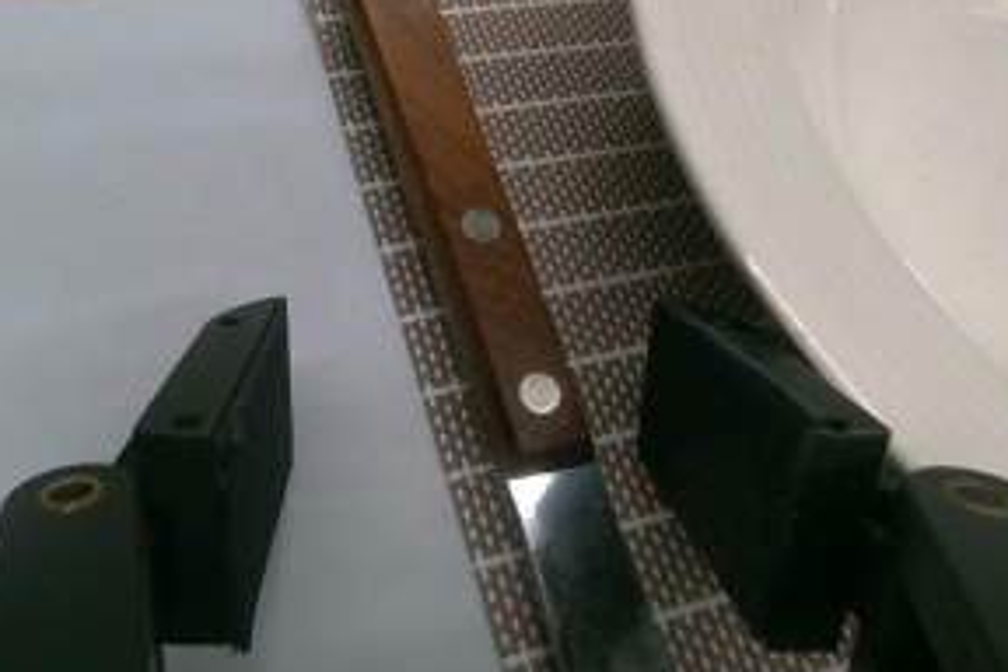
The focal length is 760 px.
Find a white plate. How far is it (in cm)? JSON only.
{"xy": [894, 75], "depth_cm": 14.3}
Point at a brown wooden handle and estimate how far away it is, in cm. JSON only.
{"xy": [432, 120], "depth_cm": 12.6}
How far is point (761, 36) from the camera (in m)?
0.111
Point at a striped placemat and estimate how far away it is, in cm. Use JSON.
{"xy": [624, 250], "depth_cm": 13.0}
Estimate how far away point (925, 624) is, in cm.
5.7
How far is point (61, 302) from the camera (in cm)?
11.6
